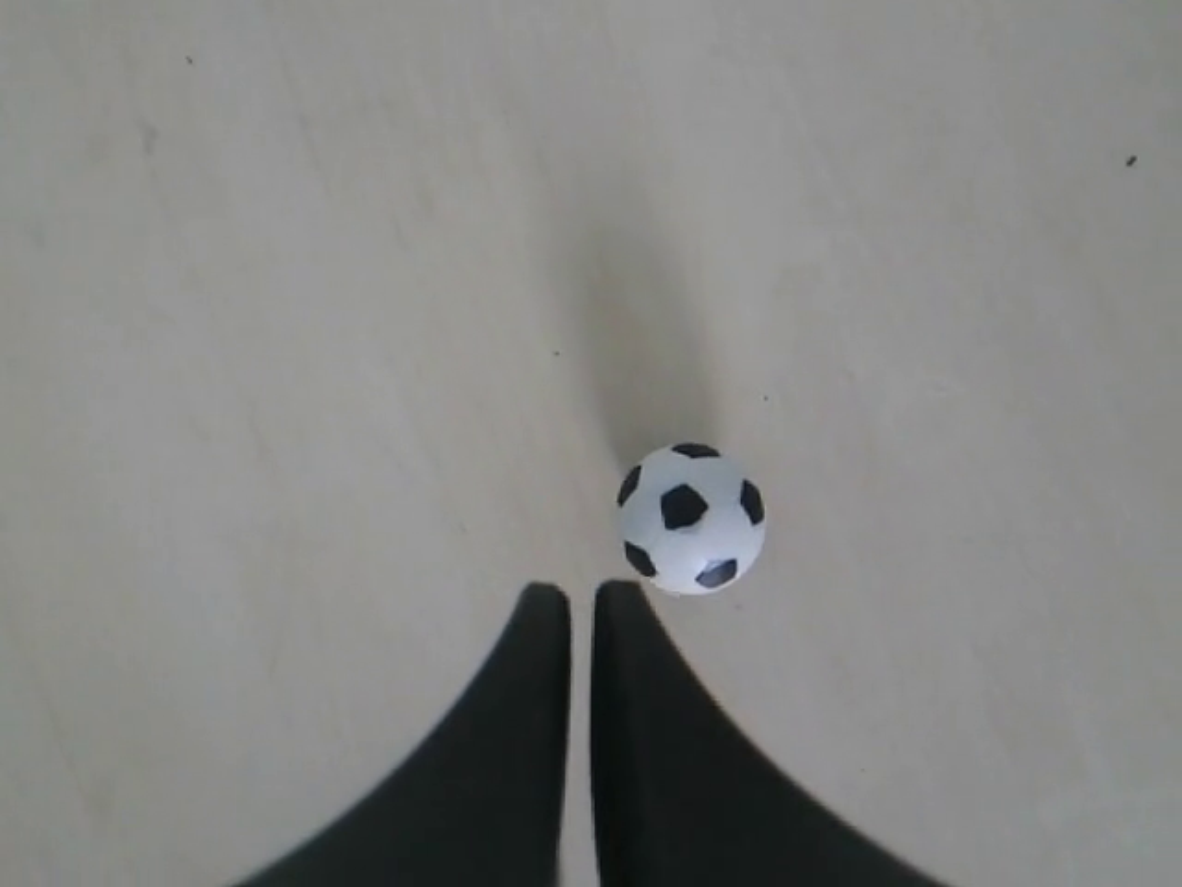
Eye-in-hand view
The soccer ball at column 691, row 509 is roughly 3.2 cm across.
